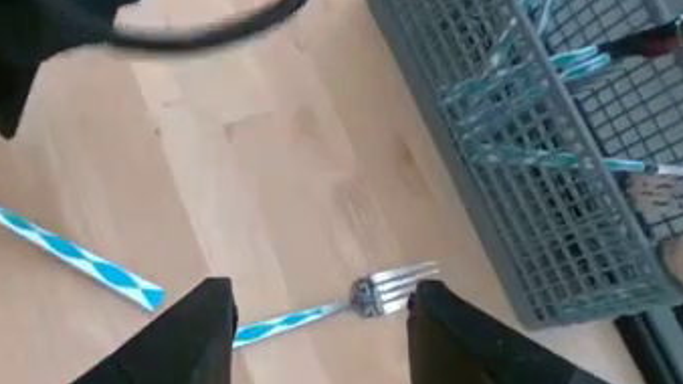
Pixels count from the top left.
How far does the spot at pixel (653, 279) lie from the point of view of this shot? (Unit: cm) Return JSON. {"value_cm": 40.5}
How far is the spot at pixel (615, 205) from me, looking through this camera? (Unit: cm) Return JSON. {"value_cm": 41.2}
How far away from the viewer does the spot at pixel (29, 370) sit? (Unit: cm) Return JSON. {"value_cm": 34.6}
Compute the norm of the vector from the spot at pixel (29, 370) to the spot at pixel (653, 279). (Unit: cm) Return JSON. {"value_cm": 36.3}
